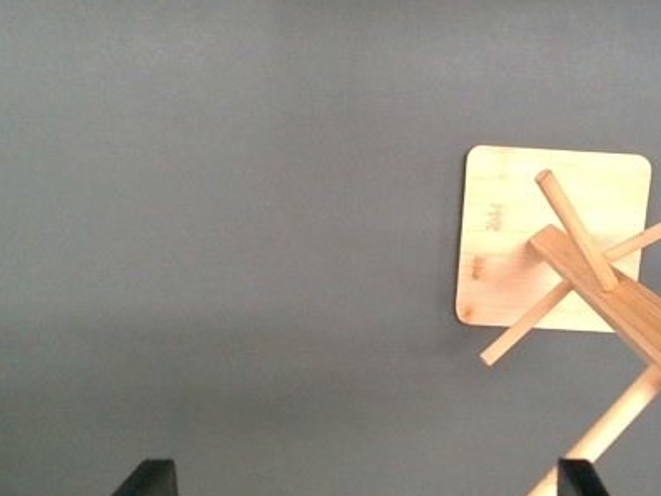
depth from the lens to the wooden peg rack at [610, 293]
About 34.6 centimeters.

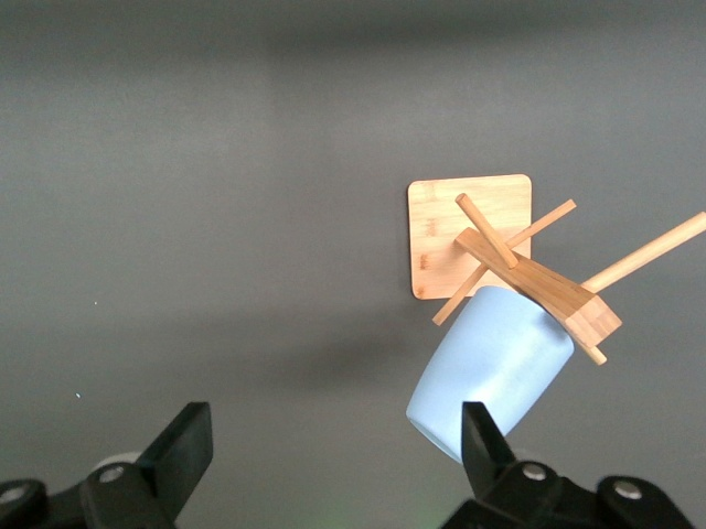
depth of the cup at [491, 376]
About 26.9 centimeters.

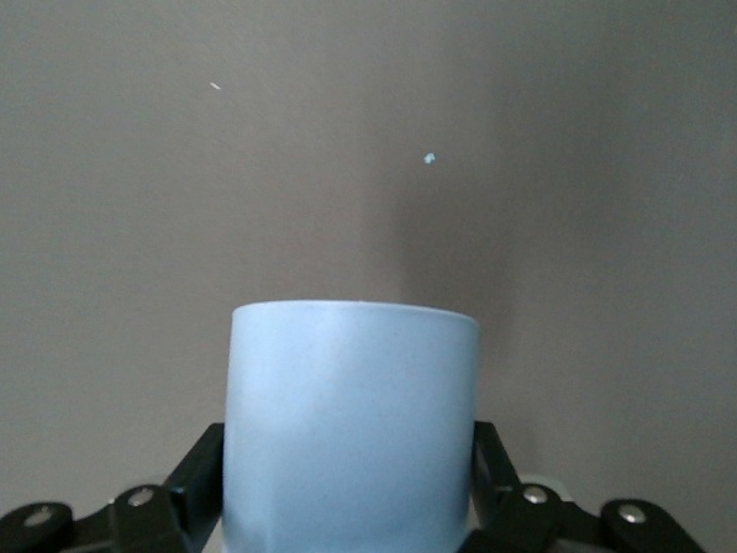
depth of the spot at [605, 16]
About 31.1 centimeters.

